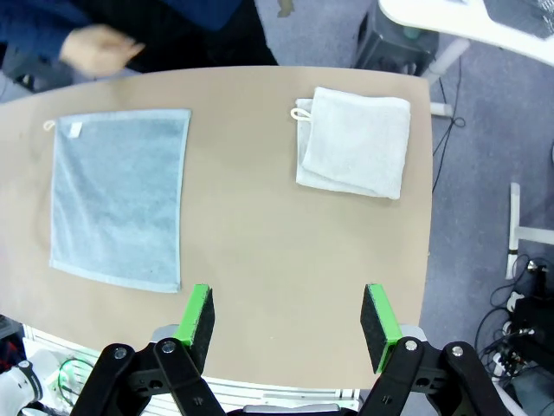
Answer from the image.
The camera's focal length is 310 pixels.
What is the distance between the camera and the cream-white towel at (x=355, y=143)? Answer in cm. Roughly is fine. 50 cm
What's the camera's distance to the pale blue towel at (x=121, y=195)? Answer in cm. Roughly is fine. 56 cm
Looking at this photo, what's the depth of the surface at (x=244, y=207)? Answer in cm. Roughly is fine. 54 cm
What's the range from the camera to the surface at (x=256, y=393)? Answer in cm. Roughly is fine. 69 cm
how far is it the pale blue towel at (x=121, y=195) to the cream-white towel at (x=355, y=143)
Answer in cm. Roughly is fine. 45 cm
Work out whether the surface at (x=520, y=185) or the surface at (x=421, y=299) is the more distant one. the surface at (x=520, y=185)
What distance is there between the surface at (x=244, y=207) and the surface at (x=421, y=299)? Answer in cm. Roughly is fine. 36 cm
